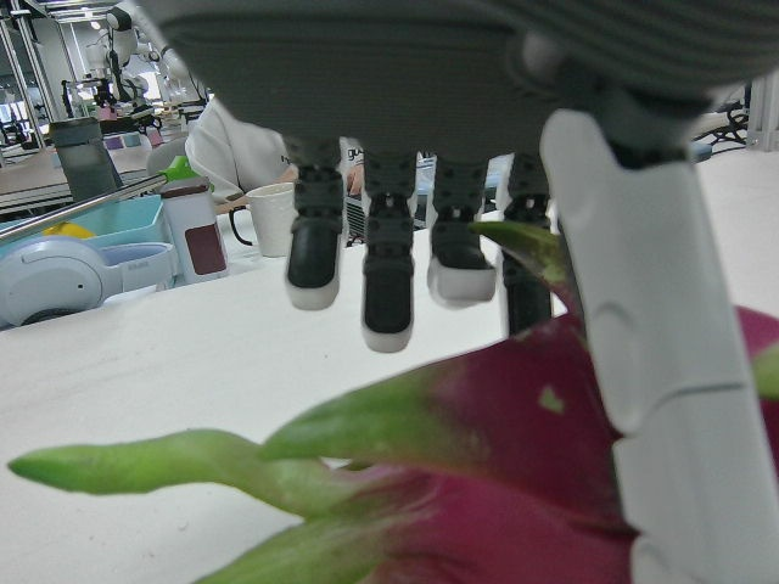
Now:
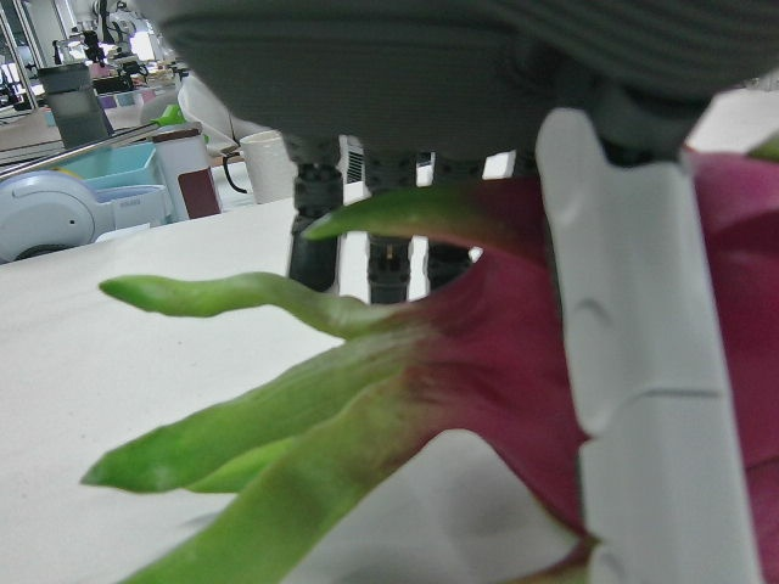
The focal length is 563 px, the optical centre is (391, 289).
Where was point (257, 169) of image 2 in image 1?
[263, 222]
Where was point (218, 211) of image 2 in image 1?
[224, 265]
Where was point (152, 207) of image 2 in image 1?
[160, 268]
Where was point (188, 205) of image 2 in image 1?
[194, 261]
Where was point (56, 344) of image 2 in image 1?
[63, 426]
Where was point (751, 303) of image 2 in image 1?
out of view
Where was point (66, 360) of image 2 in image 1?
hidden
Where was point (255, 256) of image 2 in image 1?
[263, 326]
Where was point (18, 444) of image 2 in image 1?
[24, 545]
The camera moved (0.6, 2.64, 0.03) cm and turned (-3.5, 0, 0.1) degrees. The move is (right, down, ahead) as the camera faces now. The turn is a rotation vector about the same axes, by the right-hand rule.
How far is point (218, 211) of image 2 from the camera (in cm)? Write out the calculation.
In image 1: (224, 265)
Lens distortion: small
With the camera's turn undone = (224, 265) rotated by (3.5, 0, -0.1) degrees = (223, 231)
Shift in y = 231 − 211 = 20 px
Pixels from centre = 231 − 289 = -58 px
Depth = (focal length × move down − pixels from centre × move ahead) ÷ shift = (563 × 2.64 − (-58) × 0.03) ÷ 20 = (1486.32 − (-1.74)) ÷ 20 = 1488.06 ÷ 20 = 74.4 cm
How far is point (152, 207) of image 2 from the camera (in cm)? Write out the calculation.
In image 1: (160, 268)
Lens distortion: small
With the camera's turn undone = (160, 268) rotated by (3.5, 0, -0.1) degrees = (159, 234)
Shift in y = 234 − 207 = 27 px
Pixels from centre = 234 − 289 = -55 px
Depth = (focal length × move down − pixels from centre × move ahead) ÷ shift = (563 × 2.64 − (-55) × 0.03) ÷ 27 = (1486.32 − (-1.65)) ÷ 27 = 1487.97 ÷ 27 = 55.1 cm
